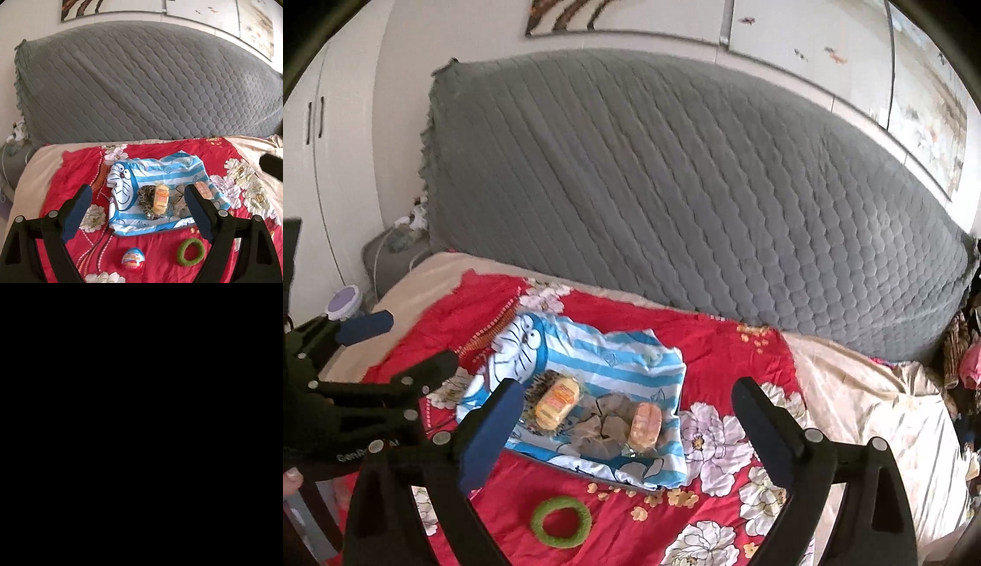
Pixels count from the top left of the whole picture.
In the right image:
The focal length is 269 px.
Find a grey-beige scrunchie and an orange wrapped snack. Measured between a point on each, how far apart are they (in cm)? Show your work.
Grey-beige scrunchie: pixel (603, 429), depth ~ 33.2 cm
Orange wrapped snack: pixel (645, 424), depth ~ 33.1 cm
Difference across the image ~ 5.5 cm
Depth difference = 33.2 - 33.1 = 0.1 cm
Total distance = sqrt(difference across the image**2 + depth difference**2) = sqrt(5.5**2 + 0.1**2) = 5.5 cm
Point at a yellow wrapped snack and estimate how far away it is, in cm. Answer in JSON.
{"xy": [557, 400], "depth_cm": 34.6}
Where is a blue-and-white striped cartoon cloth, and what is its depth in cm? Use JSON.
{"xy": [614, 361], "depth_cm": 44.7}
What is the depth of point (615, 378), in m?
0.442
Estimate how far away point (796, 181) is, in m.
0.468
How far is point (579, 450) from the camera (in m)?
0.331
